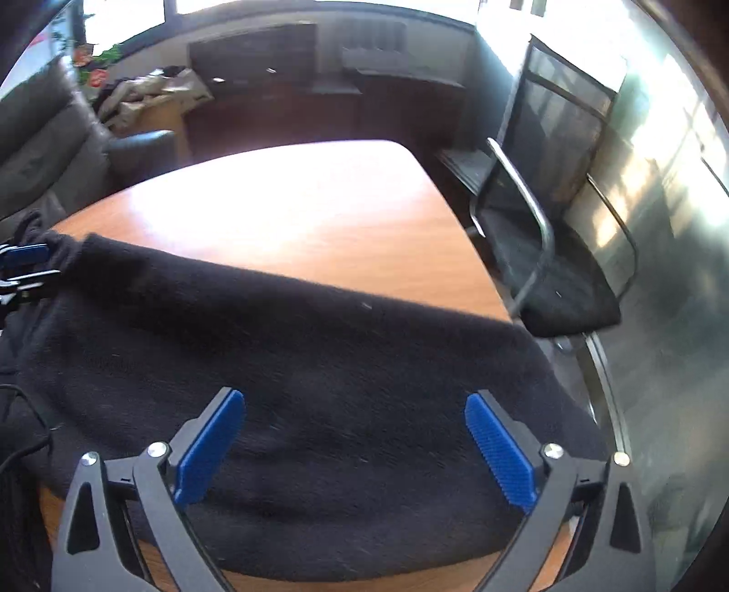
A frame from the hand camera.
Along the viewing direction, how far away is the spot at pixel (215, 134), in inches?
Roughly 33.3 in.
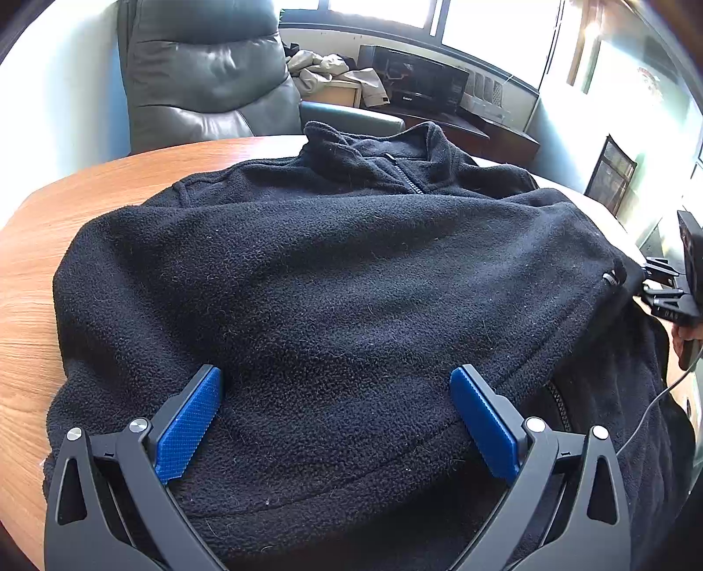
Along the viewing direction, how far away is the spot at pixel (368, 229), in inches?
Roughly 5.8 in.
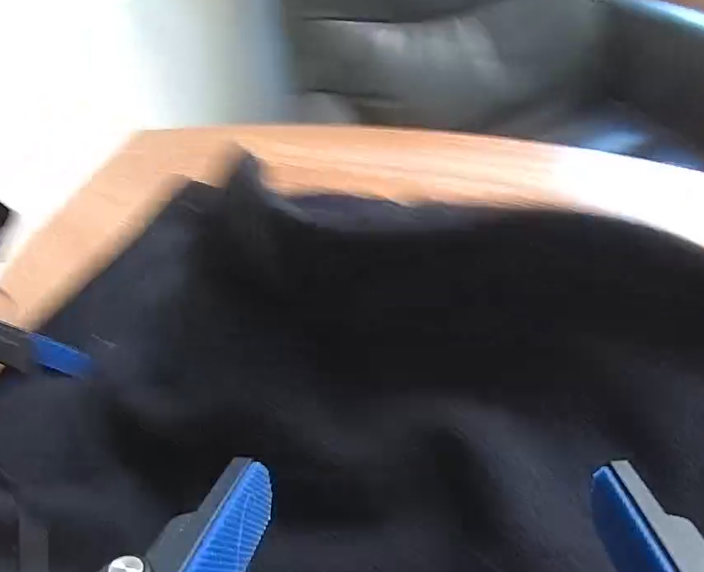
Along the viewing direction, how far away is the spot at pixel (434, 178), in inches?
Roughly 13.7 in.
